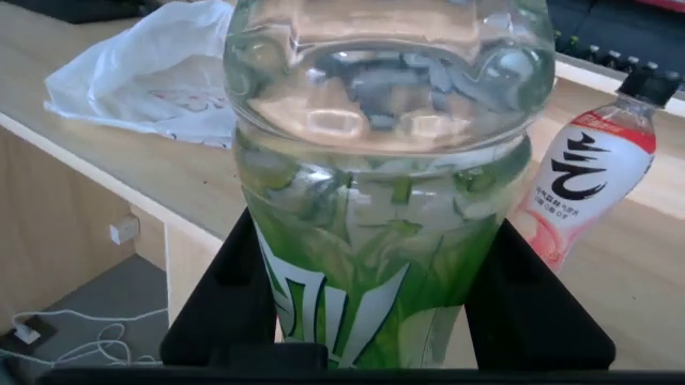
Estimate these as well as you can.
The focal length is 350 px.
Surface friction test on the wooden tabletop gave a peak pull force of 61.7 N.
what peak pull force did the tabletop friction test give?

61.7 N

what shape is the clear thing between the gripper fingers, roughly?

roughly cylindrical

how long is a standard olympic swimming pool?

An Olympic swimming pool is 50 metres long.

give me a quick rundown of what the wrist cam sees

A clear bottle with a green label is held upside down or upright between dark gripper fingers, filling the middle of the view. Behind it is a light wood surface with a crumpled white plastic bag on the left and another bottle with a dark cap on the right. White cables lie on the grey floor at lower left.

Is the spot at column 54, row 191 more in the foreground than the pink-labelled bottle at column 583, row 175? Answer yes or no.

No

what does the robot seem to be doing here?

gripping a bottle

